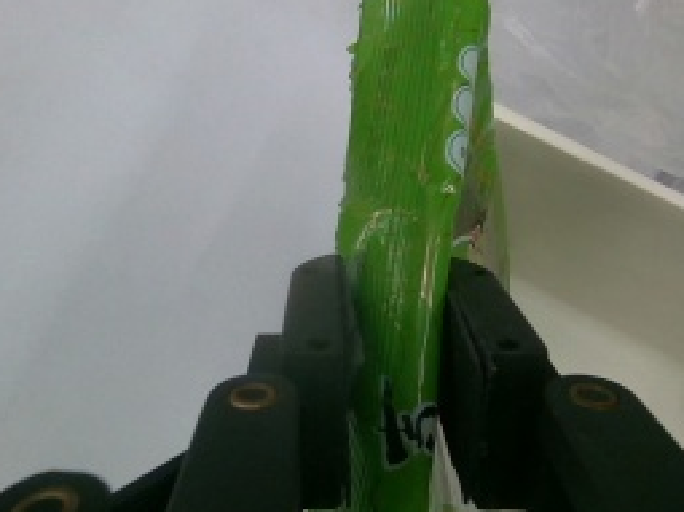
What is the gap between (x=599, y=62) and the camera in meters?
0.210

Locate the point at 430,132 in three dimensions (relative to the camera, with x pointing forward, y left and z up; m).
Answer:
(0.091, -0.014, 0.019)

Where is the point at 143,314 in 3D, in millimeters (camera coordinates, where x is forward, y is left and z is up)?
(222, 76, -23)

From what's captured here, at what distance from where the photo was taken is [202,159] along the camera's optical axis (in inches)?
9.65

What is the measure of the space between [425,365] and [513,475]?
1.9cm

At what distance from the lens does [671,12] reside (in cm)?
19.0

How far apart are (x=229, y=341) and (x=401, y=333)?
14.6 cm

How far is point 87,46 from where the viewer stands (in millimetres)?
258

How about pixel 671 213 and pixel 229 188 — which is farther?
pixel 229 188

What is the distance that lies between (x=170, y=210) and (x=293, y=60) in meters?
0.090

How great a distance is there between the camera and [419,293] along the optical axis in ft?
0.287

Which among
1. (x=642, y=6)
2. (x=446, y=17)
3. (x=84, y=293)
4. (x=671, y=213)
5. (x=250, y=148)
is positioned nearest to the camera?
(x=446, y=17)

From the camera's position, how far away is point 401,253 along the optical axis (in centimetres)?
9.0

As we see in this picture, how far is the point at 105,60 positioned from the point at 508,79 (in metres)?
0.173

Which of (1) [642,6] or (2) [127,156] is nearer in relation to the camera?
(1) [642,6]

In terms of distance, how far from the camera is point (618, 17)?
0.200 metres

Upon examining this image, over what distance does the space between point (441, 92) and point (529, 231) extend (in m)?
0.124

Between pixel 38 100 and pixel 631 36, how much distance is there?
0.233m

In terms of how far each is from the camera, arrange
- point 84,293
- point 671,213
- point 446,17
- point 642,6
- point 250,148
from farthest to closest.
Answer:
1. point 250,148
2. point 84,293
3. point 642,6
4. point 671,213
5. point 446,17

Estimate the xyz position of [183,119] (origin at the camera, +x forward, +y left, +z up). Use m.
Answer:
(0.250, 0.068, 0.059)

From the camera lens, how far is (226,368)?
218 mm

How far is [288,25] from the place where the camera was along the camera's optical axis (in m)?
0.272

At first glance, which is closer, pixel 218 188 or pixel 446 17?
pixel 446 17
